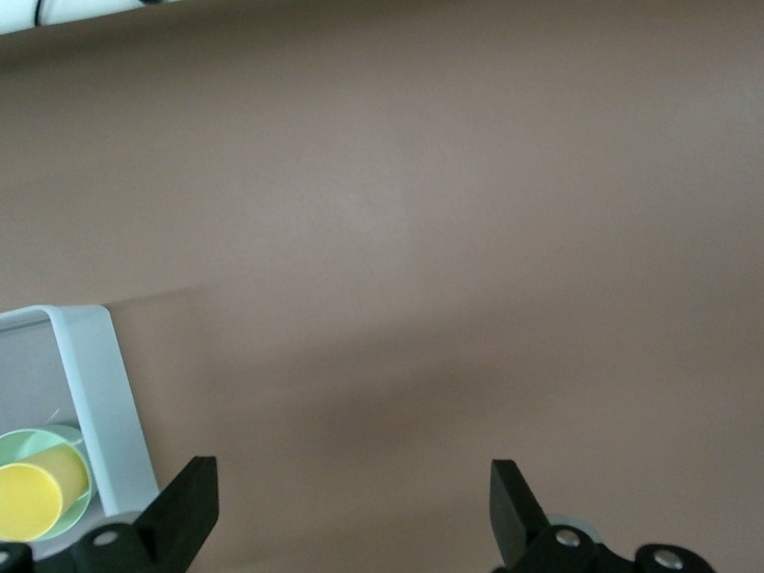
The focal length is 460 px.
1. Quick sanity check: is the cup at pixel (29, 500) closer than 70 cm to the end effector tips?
Yes
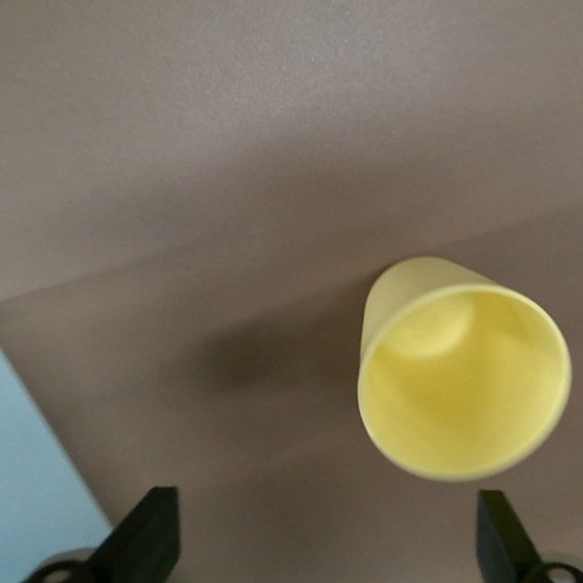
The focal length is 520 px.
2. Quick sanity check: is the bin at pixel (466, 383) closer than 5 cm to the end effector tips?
No
